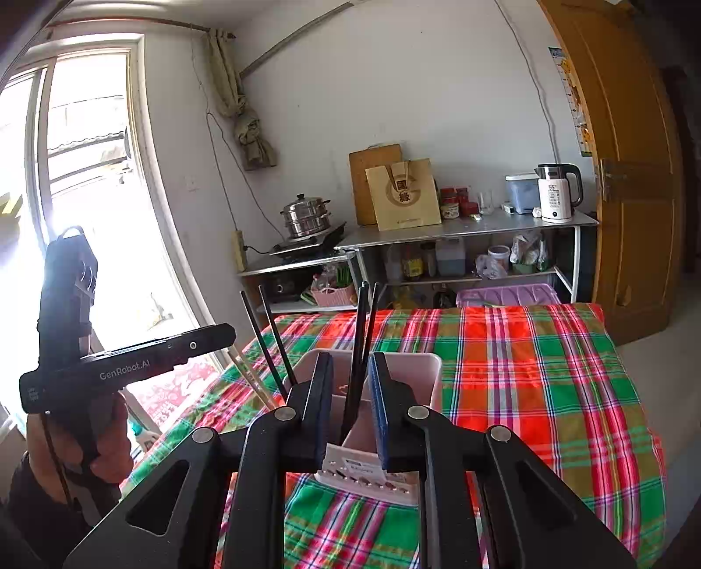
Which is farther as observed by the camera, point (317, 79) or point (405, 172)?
point (317, 79)

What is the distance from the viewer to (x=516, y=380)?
322mm

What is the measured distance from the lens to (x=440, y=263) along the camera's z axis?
140.3 centimetres

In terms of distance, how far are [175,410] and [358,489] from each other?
1707mm

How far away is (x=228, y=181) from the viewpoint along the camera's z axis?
4.545 ft

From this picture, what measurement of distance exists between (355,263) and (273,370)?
101.3 cm

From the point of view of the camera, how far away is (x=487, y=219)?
1088 mm

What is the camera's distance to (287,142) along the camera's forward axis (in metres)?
1.507

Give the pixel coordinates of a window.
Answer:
(88, 175)

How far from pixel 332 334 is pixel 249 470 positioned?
52.7 cm

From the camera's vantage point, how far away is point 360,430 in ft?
0.766

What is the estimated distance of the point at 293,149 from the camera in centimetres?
152.2

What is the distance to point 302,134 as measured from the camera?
146.0 centimetres

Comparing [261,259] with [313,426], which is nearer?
[313,426]

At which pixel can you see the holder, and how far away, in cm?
(421, 372), 24.6 cm

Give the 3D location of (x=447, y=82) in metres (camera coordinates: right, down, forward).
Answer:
(0.532, -1.141, 1.048)

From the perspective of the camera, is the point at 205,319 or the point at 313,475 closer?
the point at 313,475

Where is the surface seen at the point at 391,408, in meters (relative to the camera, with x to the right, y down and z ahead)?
(0.014, 0.037, 0.082)

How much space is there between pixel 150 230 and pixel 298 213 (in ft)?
2.748
